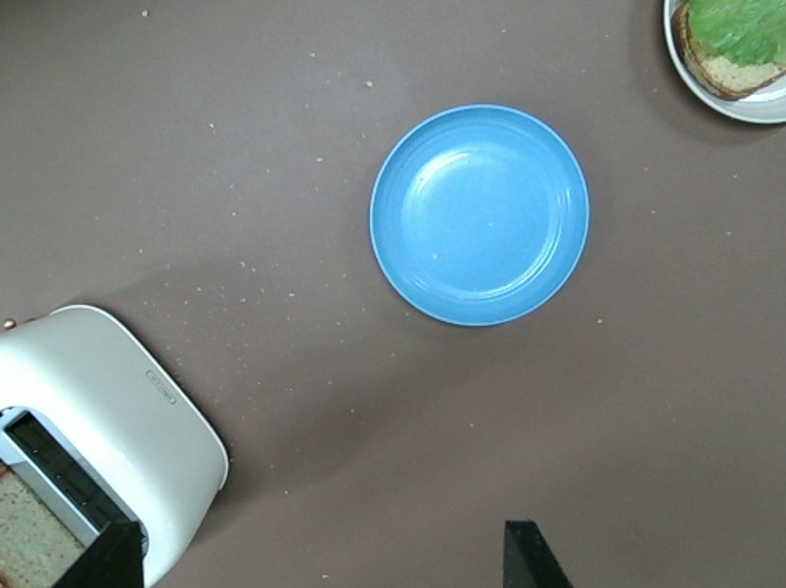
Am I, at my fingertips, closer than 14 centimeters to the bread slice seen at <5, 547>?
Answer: No.
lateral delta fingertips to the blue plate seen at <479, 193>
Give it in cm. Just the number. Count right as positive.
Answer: 11.6
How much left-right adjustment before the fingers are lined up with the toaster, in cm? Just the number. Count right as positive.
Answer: -20.6
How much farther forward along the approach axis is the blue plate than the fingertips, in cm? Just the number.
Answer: 41.0
